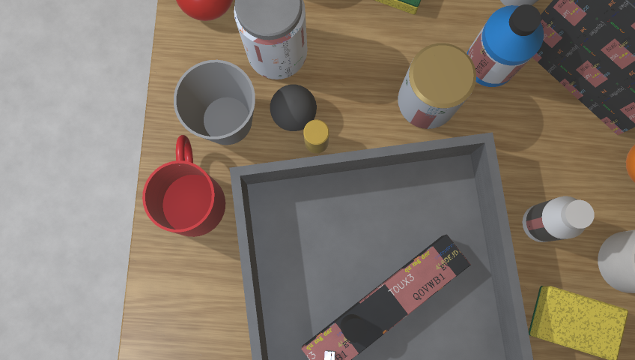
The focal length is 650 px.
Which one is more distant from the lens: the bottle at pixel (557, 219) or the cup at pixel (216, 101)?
The cup
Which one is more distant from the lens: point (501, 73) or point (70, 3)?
Point (70, 3)
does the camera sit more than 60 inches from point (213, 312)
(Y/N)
N
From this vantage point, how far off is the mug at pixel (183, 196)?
About 31.4 inches
